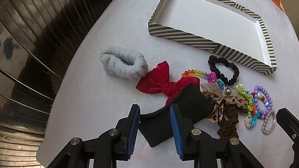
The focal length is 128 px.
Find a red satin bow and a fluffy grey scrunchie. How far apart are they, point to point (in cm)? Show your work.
Red satin bow: at (159, 81), depth ~ 21.1 cm
Fluffy grey scrunchie: at (123, 64), depth ~ 19.2 cm
Gap across the image ~ 6.2 cm
Depth gap = 21.1 - 19.2 = 1.9 cm
Straight-line distance = sqrt(gap across the image**2 + depth gap**2) = sqrt(6.2**2 + 1.9**2) = 6.5 cm
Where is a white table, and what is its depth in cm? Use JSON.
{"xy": [105, 81], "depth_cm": 22.5}
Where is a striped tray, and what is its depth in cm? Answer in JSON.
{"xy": [197, 41], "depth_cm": 24.2}
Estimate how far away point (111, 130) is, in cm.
7.8
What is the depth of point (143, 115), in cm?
18.5
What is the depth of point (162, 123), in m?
0.168
